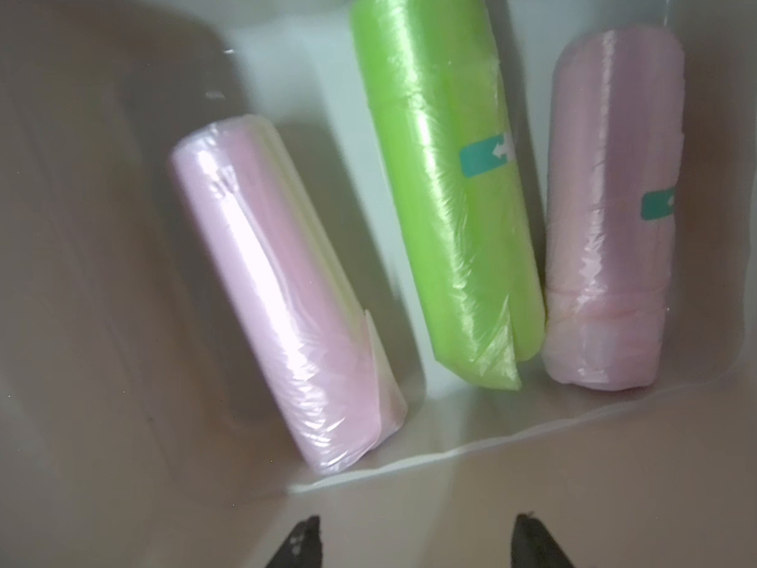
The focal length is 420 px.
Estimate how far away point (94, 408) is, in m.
0.137
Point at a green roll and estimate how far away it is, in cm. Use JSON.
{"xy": [418, 17], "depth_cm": 13.3}
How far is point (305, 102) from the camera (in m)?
0.178
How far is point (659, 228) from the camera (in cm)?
17.3
